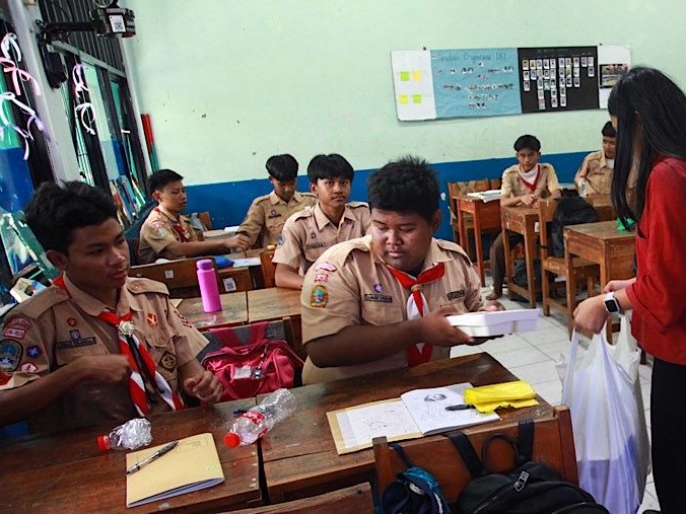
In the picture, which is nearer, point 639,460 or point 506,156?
point 639,460

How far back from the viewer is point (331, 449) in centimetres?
107

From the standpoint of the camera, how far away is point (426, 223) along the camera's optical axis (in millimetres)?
1428

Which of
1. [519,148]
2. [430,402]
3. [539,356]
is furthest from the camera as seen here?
[519,148]

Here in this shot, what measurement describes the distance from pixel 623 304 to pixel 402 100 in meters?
4.59

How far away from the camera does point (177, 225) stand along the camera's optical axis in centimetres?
354

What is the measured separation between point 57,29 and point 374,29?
369cm

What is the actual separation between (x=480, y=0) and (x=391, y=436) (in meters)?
5.75

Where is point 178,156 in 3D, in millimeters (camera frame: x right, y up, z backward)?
(-1706, 1038, -5358)

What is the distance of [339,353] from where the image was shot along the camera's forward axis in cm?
142

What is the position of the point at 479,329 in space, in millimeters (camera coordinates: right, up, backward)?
(318, -171, -1217)

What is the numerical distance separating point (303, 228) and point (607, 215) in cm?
233

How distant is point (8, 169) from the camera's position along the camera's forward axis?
2.17 metres

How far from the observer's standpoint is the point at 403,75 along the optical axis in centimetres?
562

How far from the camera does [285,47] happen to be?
538 centimetres

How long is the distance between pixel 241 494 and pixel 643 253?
1.17m

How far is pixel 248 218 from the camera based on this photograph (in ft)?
12.3

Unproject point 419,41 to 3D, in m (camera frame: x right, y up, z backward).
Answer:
(0.82, 2.33, -5.61)

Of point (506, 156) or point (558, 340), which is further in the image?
point (506, 156)

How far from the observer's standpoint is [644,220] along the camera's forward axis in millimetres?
1365

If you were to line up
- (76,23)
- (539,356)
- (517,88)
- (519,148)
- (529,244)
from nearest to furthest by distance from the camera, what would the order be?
(76,23) < (539,356) < (529,244) < (519,148) < (517,88)

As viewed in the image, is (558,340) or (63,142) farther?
(558,340)

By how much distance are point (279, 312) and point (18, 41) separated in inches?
68.6
